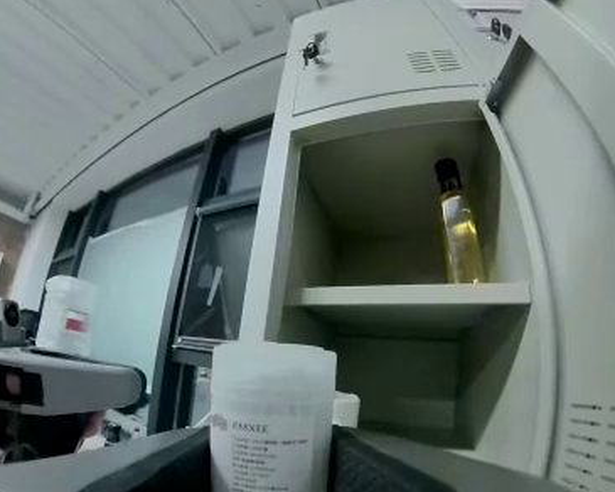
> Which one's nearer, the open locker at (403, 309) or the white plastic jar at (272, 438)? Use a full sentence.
In this photo, of the open locker at (403, 309) and the white plastic jar at (272, 438), the one closer to the camera is the white plastic jar.
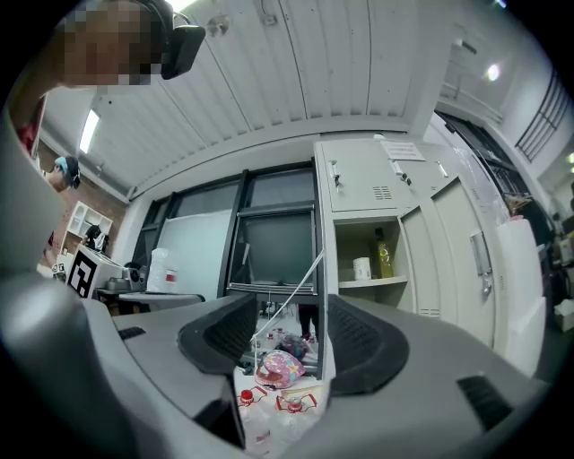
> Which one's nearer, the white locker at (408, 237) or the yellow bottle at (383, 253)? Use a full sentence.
In this photo, of the white locker at (408, 237) and the yellow bottle at (383, 253), the one closer to the camera is the white locker.
